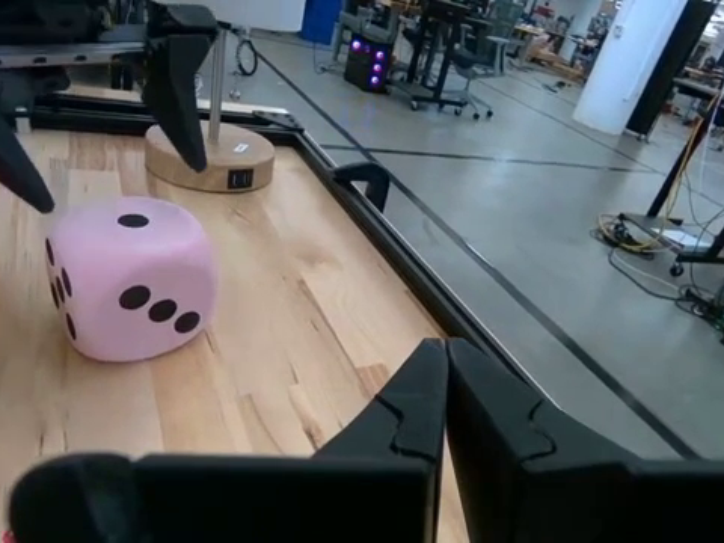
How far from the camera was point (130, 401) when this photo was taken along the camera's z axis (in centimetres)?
29.5

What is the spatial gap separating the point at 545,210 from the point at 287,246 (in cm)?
309.3

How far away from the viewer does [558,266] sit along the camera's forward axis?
8.513ft

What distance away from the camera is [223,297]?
39.5 cm

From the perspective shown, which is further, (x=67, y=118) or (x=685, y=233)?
(x=685, y=233)

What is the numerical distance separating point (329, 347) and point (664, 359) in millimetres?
2188

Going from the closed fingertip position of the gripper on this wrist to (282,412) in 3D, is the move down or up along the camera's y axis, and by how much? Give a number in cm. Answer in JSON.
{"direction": "down", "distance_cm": 6.9}

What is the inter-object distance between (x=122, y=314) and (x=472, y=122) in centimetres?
498.6

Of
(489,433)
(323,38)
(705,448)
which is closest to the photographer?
(489,433)

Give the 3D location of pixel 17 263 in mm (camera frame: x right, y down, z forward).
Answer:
(-251, -6, 376)

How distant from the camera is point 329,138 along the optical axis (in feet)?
11.412

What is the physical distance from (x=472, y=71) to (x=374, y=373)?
501.0 cm

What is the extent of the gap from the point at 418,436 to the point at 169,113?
299 mm

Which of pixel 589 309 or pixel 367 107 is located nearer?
pixel 589 309

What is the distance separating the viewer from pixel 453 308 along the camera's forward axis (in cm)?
42.3

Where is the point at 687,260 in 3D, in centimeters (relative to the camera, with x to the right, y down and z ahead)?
(198.2, -6.9, 283.8)

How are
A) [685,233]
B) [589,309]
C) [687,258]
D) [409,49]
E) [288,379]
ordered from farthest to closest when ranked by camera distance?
[409,49], [685,233], [687,258], [589,309], [288,379]

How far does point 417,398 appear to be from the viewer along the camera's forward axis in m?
0.074

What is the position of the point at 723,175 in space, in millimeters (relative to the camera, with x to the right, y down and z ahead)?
(3456, -917, 4421)

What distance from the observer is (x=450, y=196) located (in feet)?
10.074

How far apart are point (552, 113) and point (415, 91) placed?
1.775 meters

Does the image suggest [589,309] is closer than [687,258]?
Yes

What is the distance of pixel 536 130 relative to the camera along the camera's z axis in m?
5.095

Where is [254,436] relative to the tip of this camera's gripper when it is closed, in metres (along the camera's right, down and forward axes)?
(-0.081, 0.078, 0.184)

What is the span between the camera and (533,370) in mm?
1816

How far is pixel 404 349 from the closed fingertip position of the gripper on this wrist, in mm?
282

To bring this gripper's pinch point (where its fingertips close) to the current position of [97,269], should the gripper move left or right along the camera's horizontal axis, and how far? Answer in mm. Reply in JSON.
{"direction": "left", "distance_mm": 160}
